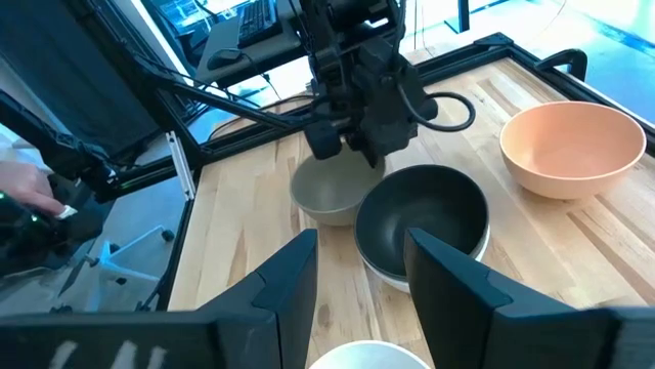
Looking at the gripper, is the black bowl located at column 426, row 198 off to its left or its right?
right

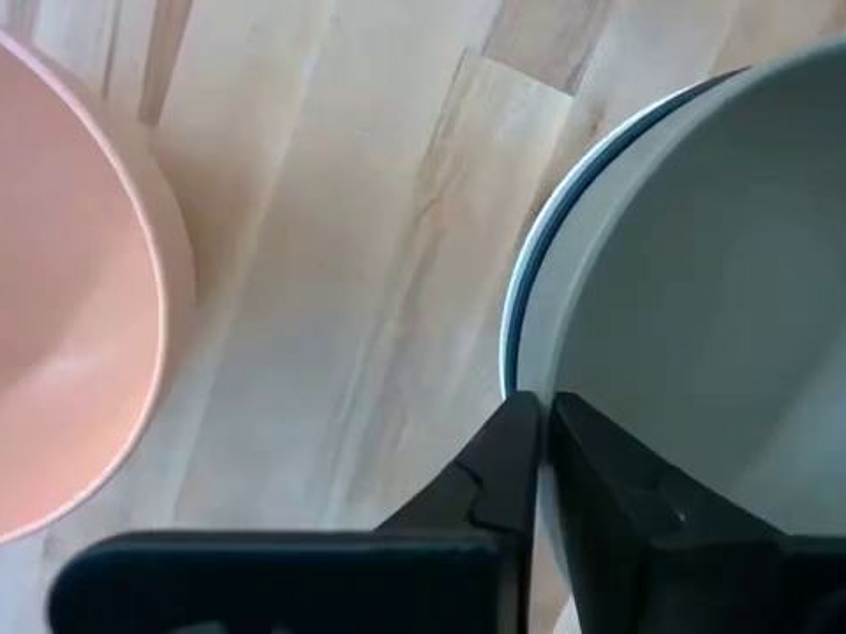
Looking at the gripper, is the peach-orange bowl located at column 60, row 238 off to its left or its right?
left

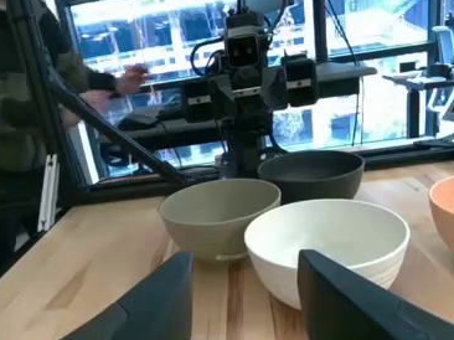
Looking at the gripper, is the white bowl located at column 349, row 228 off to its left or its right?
right

